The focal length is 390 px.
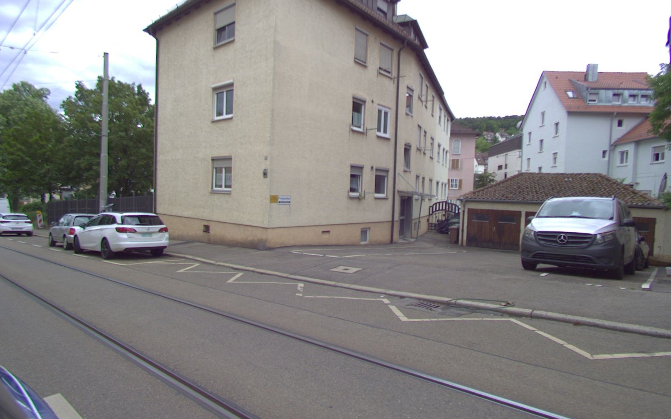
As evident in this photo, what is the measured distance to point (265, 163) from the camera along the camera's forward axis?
512 inches

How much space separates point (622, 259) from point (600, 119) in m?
34.3

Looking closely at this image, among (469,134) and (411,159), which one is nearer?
(411,159)

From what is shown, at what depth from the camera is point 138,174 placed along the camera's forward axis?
123ft

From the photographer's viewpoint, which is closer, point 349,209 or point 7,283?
point 7,283

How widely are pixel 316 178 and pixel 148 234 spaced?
19.8ft

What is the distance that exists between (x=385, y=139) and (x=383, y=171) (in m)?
1.46

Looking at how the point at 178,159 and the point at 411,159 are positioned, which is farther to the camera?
the point at 411,159

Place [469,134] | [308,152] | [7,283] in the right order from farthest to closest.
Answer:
[469,134]
[308,152]
[7,283]

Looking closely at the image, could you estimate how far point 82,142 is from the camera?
33.9 m

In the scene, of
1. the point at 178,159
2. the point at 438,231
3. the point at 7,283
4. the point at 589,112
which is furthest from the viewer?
the point at 589,112

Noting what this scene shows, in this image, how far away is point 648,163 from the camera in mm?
31218

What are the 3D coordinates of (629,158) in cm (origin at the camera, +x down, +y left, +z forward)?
(-425, -2505, 3296)

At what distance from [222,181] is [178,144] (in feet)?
12.3

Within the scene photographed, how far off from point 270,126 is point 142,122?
2725cm

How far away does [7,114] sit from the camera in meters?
45.3

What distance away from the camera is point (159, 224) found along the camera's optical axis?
12.5 metres

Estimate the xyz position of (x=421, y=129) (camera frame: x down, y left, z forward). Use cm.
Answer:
(-458, -509, 2273)

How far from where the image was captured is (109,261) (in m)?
11.3

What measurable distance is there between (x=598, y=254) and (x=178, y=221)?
605 inches

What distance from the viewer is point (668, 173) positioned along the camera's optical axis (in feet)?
96.0

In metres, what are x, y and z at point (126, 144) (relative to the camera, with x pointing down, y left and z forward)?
(-5.70, 18.87, 34.39)

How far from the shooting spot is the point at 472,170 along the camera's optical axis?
5600 centimetres
